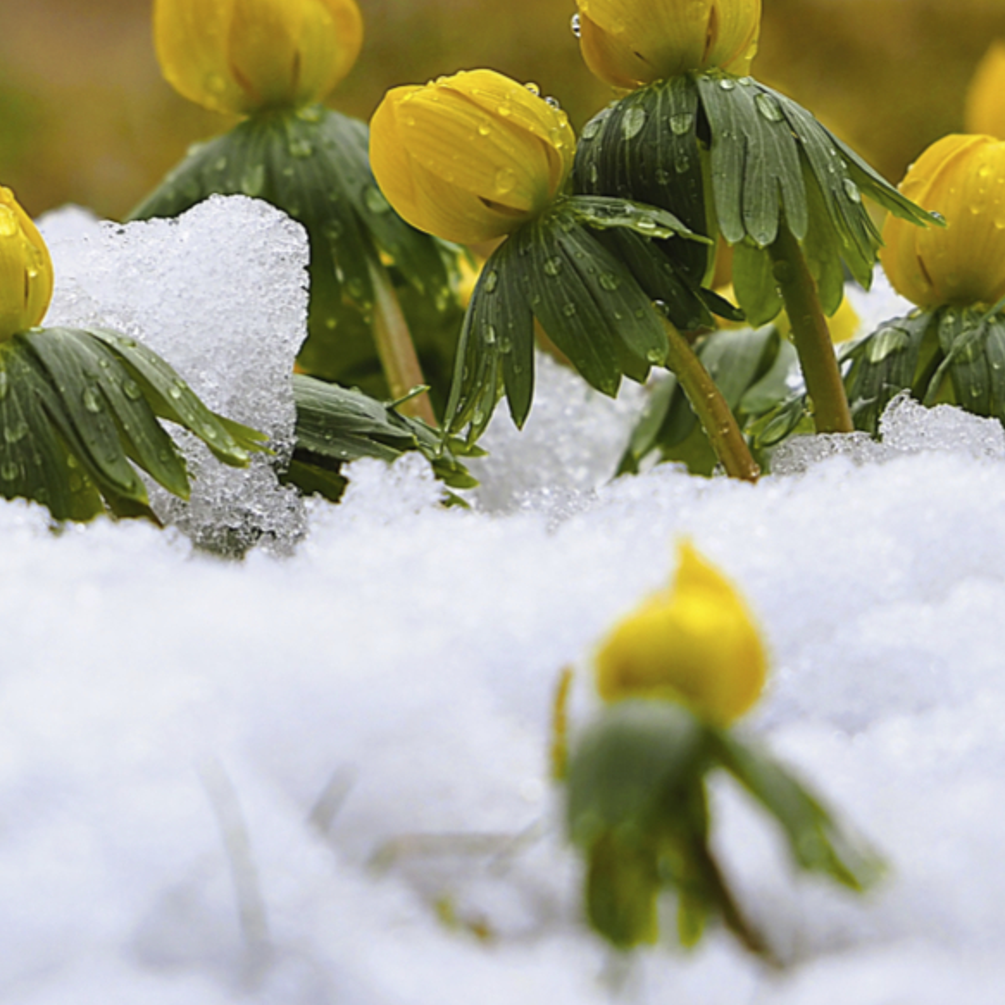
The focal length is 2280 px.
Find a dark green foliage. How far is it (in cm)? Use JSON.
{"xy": [743, 178], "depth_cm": 17.7}
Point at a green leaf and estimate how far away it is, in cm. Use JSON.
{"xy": [335, 228], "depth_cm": 21.3}
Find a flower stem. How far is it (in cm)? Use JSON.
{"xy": [809, 335], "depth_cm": 18.9}
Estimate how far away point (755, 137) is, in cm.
17.9
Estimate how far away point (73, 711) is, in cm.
14.8
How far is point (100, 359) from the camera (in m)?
0.181
